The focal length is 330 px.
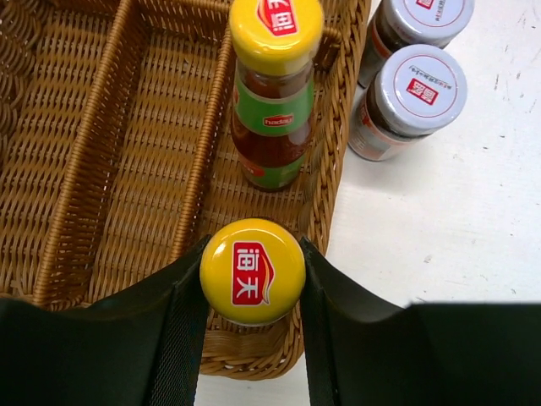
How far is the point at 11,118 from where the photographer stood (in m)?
0.282

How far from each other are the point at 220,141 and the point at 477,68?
26.6 centimetres

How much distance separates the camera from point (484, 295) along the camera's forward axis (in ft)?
1.006

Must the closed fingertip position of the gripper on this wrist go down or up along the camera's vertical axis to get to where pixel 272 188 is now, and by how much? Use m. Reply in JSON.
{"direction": "up", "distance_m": 0.033}

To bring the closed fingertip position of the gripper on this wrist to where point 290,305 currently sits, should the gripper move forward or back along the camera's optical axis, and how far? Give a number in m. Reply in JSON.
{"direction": "back", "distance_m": 0.048}

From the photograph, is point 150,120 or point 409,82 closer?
point 409,82

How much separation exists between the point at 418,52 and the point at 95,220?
0.914 ft

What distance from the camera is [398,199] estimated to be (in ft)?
1.020

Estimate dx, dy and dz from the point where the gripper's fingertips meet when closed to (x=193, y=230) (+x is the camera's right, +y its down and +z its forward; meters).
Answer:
(-0.056, 0.002, 0.117)

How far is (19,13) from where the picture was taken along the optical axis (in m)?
0.271

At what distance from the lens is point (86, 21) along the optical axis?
0.300 meters

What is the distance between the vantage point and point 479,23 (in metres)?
0.333

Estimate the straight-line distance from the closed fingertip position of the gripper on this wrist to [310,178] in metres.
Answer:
0.142

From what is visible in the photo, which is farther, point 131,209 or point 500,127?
point 500,127

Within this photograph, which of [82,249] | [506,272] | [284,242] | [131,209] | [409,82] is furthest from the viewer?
[506,272]

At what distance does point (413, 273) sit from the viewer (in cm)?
30.5

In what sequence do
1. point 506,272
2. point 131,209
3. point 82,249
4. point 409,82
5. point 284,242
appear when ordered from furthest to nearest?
point 506,272
point 131,209
point 82,249
point 409,82
point 284,242

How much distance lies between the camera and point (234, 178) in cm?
29.9

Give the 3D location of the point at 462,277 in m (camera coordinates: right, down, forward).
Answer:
(0.180, 0.065, 0.307)

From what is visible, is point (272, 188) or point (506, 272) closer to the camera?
point (272, 188)

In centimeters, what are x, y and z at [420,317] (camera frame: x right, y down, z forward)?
(1.5, 1.1, 3.4)

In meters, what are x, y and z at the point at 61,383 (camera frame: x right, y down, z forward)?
(-0.024, 0.020, 0.037)

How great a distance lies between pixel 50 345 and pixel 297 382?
67 millimetres

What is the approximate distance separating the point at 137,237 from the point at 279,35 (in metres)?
0.228

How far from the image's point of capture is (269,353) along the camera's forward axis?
0.238m

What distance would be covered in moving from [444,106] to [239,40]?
167 mm
